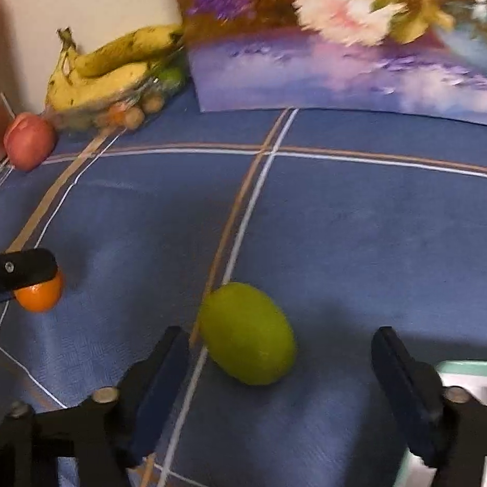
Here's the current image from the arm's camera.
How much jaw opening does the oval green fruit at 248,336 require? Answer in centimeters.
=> Probably around 4.9 centimeters.
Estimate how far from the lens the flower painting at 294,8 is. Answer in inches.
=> Approximately 8.1 inches.
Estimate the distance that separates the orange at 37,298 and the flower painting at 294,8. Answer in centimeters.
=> approx 27.5 centimeters
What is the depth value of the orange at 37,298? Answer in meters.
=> The depth is 0.139 meters.
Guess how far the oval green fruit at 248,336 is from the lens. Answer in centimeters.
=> Around 12.8 centimeters.
